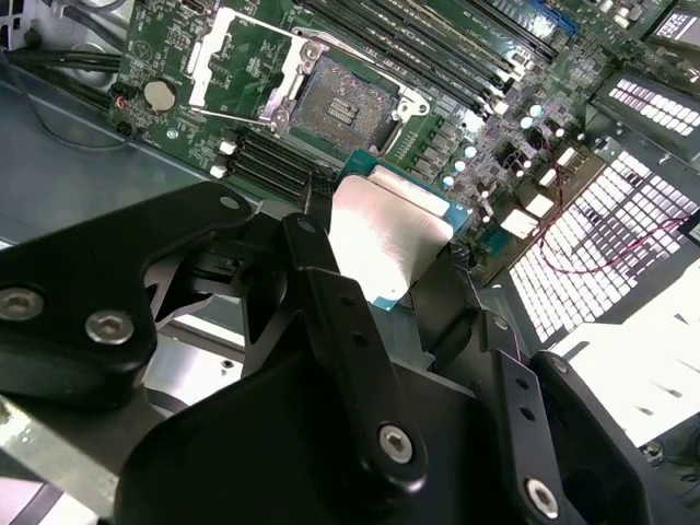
Could you estimate how far the perforated grey metal panel near (591, 264) is from the camera in centimetres? Answer in a sentence.
Its depth is about 25.9 cm.
As seen in the photo, which lies farther from the camera: the cpu cover near (205, 56) or the flat silvery-grey square cpu near (383, 234)? Answer in a sentence.
The cpu cover is further.
Estimate the distance between the camera and the spot at pixel (137, 267). Measure in centimetres. Tell me briefly.
About 7.3 cm.
